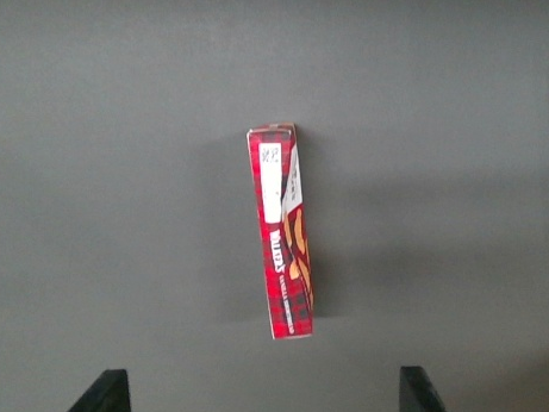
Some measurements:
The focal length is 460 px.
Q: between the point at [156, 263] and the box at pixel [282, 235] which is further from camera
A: point at [156, 263]
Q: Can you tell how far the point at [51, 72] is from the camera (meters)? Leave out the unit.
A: 0.526
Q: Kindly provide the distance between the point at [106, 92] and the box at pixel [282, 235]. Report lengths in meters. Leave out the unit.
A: 0.264
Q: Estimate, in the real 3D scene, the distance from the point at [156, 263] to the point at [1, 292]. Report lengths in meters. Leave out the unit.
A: 0.205
